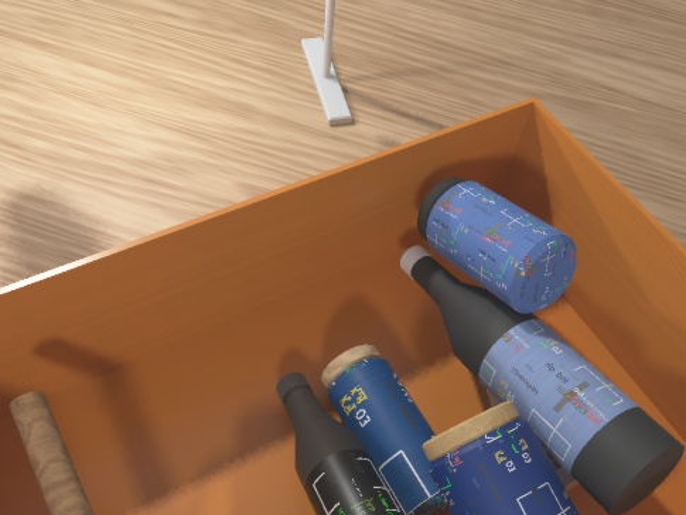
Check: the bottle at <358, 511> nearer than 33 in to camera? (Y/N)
Y
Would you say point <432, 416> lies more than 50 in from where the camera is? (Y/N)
N
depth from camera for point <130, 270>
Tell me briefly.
Roughly 22.8 in.
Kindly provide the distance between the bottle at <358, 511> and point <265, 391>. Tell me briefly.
~7.5 in
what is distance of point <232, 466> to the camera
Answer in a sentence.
It's roughly 24.8 in from the lens.
